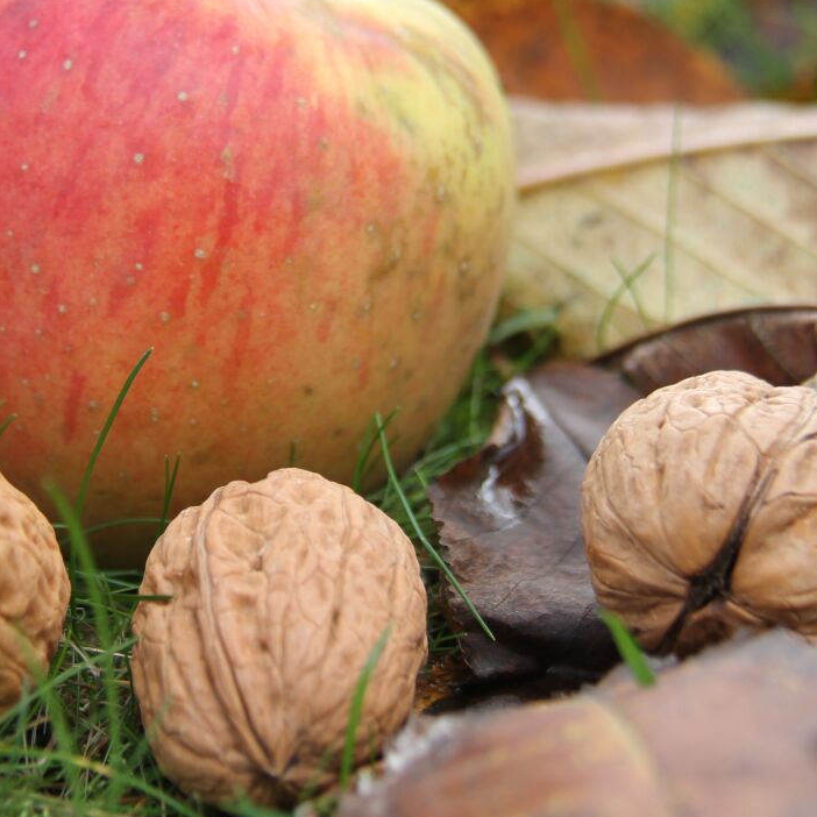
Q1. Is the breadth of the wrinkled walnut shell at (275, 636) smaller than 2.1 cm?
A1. no

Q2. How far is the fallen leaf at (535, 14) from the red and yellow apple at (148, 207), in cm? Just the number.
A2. 12.1

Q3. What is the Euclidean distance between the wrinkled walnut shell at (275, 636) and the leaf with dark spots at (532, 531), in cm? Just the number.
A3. 4.1

